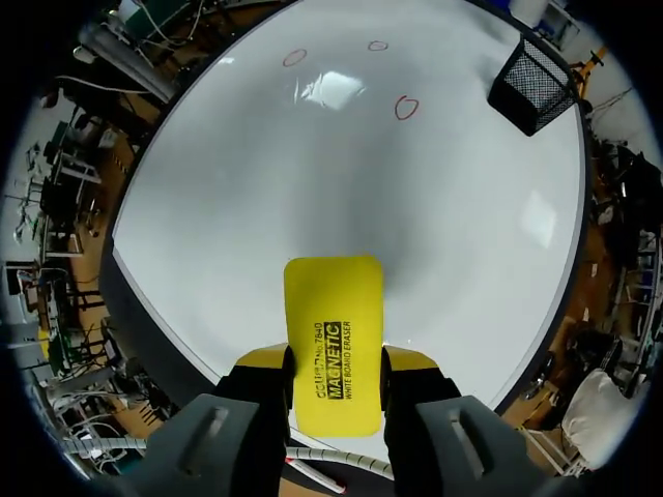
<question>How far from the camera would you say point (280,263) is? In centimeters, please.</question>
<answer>about 18.4 centimeters</answer>
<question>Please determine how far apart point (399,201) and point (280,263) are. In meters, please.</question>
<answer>about 0.114 meters</answer>
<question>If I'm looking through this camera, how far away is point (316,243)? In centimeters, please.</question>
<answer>about 18.1 centimeters</answer>
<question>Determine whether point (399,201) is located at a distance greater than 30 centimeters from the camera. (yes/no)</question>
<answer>no</answer>
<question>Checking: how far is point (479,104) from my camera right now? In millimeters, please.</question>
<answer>about 164 millimeters</answer>
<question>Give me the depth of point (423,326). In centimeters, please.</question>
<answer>about 16.8 centimeters</answer>
